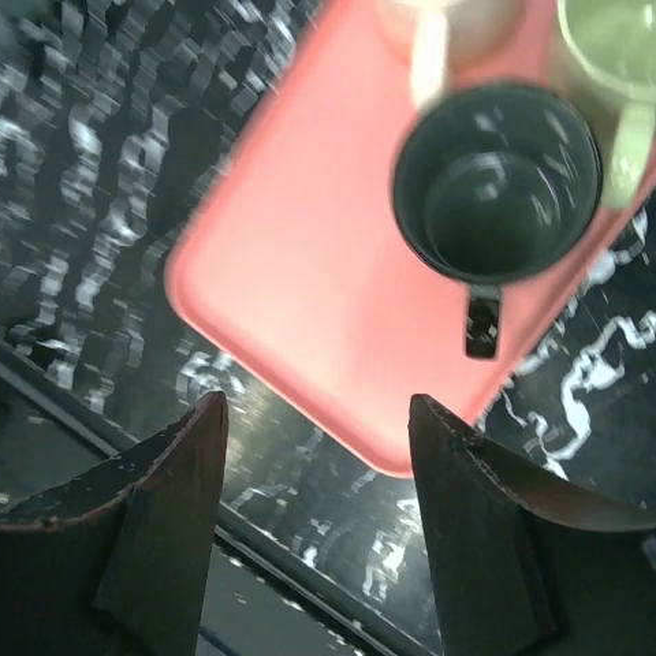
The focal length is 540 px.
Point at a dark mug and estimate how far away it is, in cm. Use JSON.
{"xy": [496, 187], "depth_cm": 29.9}
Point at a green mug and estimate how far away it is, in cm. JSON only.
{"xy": [644, 62], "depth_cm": 28.4}
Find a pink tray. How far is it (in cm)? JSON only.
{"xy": [293, 269], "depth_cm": 34.9}
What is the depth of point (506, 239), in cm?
30.1
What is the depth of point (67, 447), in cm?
40.4
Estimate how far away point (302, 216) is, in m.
0.35
